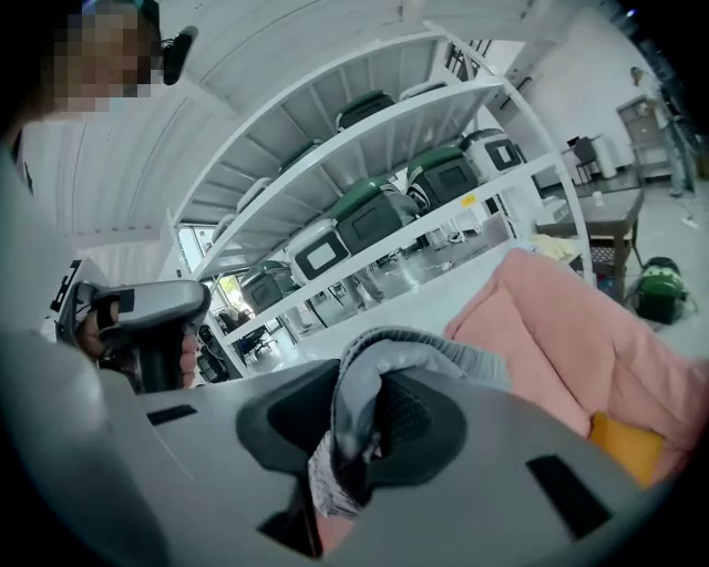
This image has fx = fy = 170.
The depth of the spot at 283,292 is 79.9 cm.
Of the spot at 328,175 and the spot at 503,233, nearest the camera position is the spot at 328,175.
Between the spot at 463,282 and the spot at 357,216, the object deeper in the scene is the spot at 463,282.
